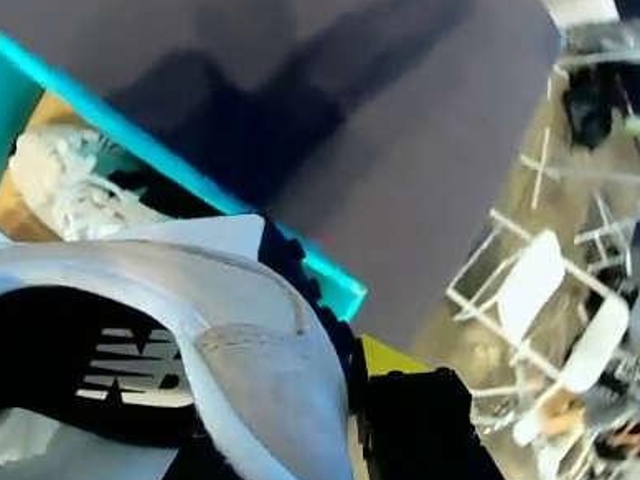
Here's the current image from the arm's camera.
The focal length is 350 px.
Between the shoe located at (223, 345) and the spot at pixel (71, 223), the one closer to the camera is the shoe located at (223, 345).
The actual distance between the shoe located at (223, 345) and the spot at pixel (360, 380) is close to 1.8 in.
The depth of the spot at pixel (401, 216) minus the depth of the spot at pixel (207, 109) comes out to 4.5 in.
The spot at pixel (517, 274) and the spot at pixel (269, 157) differ in depth, and the closer of them is the spot at pixel (269, 157).
The spot at pixel (360, 380) is at a depth of 3.9 in.
The picture puts the spot at pixel (489, 428) at a depth of 81.8 in.
The estimated distance from the spot at pixel (401, 216) to the spot at pixel (207, 109) is 10.9 in.
